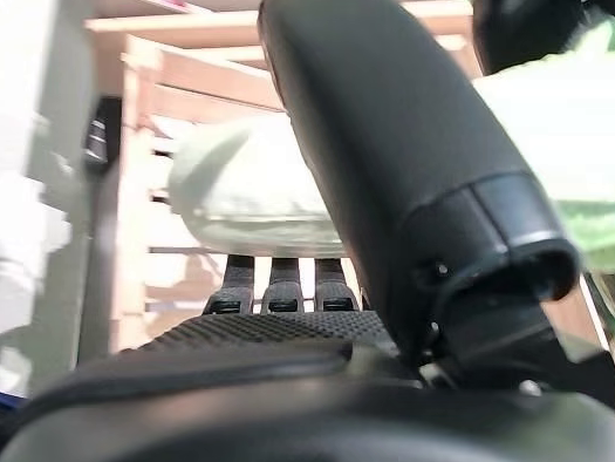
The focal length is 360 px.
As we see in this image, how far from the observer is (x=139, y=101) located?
1.372 feet

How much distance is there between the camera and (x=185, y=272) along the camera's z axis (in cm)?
48.1

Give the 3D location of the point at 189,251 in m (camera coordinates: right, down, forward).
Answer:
(-0.159, 0.027, 0.492)

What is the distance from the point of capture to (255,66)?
522 millimetres

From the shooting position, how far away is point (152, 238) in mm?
473

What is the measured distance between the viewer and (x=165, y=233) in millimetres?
484

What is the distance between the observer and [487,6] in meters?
0.220

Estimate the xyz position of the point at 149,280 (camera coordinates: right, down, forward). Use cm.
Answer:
(-19.7, 6.2, 45.8)

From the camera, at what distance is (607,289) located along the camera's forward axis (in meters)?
0.337

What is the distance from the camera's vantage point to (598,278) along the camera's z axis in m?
0.340

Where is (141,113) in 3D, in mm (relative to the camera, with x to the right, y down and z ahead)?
(-195, -139, 420)

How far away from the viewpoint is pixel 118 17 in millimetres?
506
